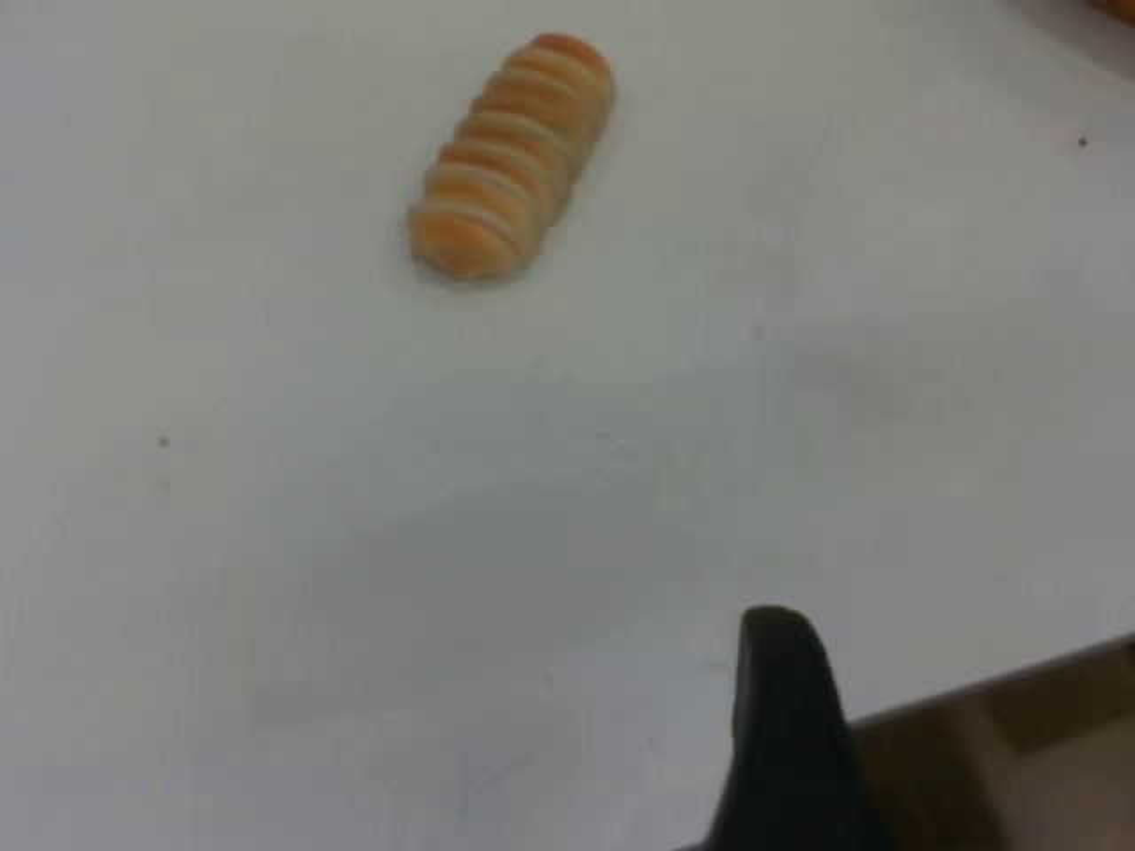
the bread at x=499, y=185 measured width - 6 centimeters.
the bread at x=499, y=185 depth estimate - 50 centimeters.
